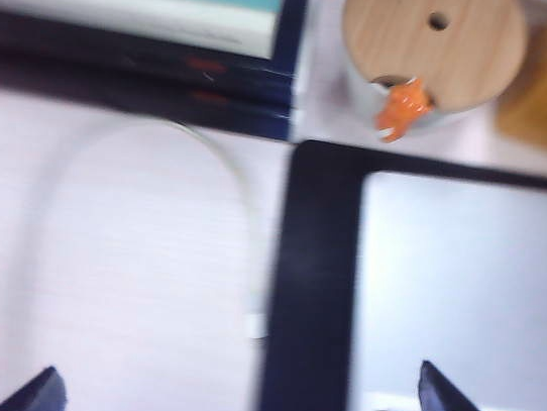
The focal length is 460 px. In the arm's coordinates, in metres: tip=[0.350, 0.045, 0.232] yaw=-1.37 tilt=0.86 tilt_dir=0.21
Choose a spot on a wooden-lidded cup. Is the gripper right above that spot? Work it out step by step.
Wooden-lidded cup: pixel (434, 24)
Spot straight below the gripper: (280, 349)
Gap right in the picture ≈ 0.087 m
Gap up in the picture ≈ 0.179 m
Picture right, in the arm's axes = (cos(yaw), sin(yaw)) = (cos(-1.37), sin(-1.37)) = (0.199, -0.980)
Picture up, in the arm's axes = (-sin(yaw), cos(yaw)) = (0.980, 0.199)
Move = gap right × picture right + gap up × picture up = 0.087 × (0.199, -0.980) + 0.179 × (0.980, 0.199) = (0.193, -0.050) m
Target = tip + move = (0.350, 0.045) + (0.193, -0.050) = (0.543, -0.005) m
Distance to move = √(0.193² + (-0.050)²) = 0.199 m
Lined up (within 0.02 m)? 0.199 ≥ 0.02, so no
